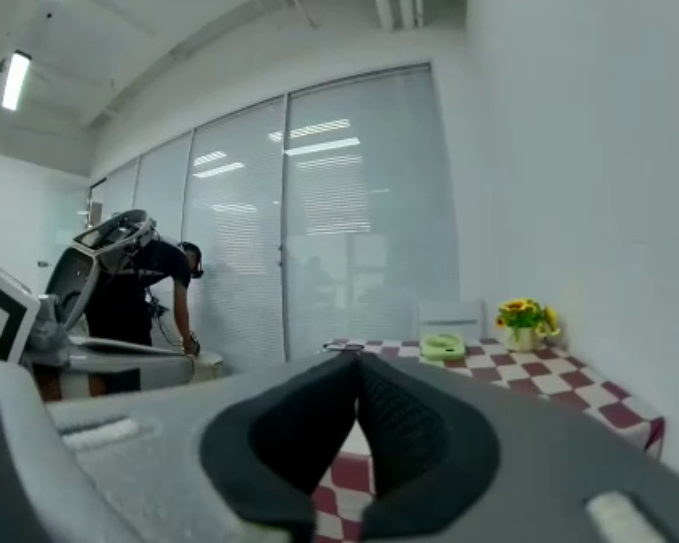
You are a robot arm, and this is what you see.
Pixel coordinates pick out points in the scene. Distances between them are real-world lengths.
spatial distance the spot at pixel (x=329, y=73) to the spot at pixel (x=562, y=250): 1.8 metres
3D distance between the spot at pixel (x=360, y=113) and the spot at pixel (x=391, y=335): 1.4 metres
the spot at pixel (x=391, y=335) depth from viewpoint: 1.4 metres
range to the spot at pixel (x=329, y=73): 1.4 metres
